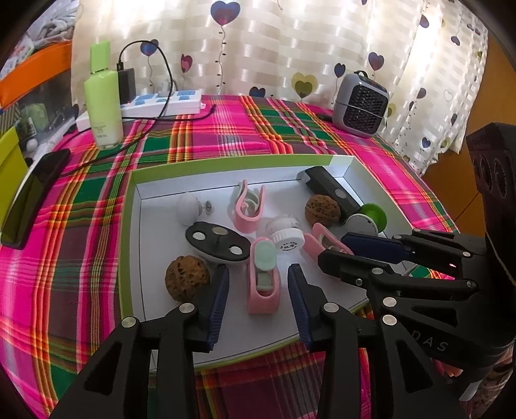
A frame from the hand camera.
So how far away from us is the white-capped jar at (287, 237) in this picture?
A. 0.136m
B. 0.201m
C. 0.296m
A. 0.136m
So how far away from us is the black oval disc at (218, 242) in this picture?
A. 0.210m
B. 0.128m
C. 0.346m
B. 0.128m
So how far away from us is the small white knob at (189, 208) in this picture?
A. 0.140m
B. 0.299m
A. 0.140m
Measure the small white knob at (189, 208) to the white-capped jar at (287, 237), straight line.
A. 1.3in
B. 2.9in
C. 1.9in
B. 2.9in
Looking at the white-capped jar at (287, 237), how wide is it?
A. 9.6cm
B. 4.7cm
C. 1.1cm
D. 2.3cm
D. 2.3cm
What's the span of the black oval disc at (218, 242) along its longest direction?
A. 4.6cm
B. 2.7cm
A. 4.6cm
